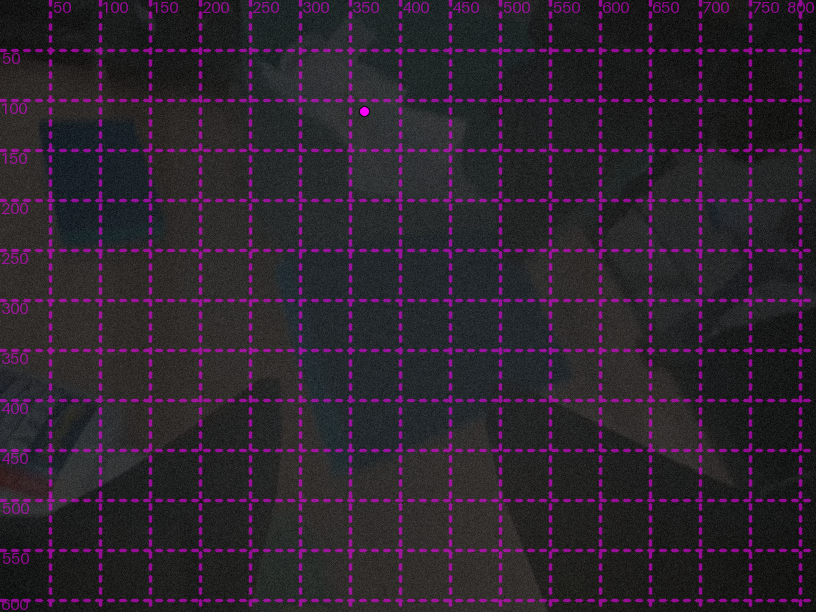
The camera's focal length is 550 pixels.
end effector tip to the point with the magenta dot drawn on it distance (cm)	31.0
